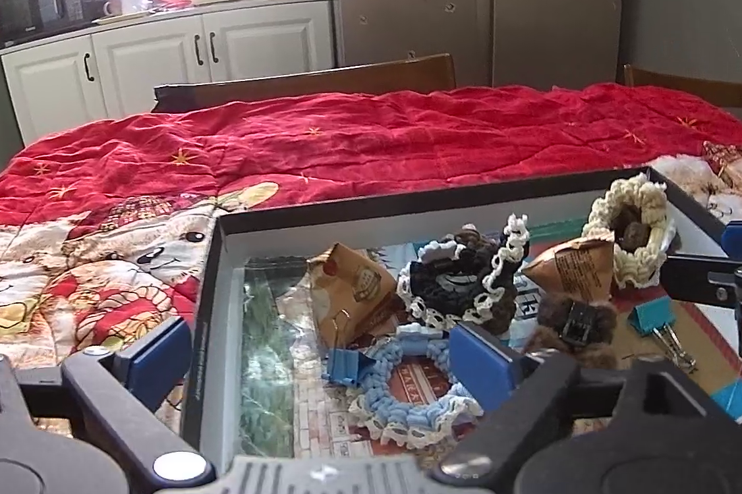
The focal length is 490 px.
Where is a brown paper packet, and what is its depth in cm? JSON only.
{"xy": [351, 291], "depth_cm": 23.3}
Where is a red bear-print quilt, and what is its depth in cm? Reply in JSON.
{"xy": [81, 210], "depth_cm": 39.6}
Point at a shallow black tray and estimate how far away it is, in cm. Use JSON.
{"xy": [206, 307], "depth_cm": 23.4}
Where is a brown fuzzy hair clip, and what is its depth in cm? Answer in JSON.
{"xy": [574, 319], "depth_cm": 20.3}
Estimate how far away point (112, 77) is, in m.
1.720
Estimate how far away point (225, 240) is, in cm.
29.9
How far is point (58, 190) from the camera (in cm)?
43.4
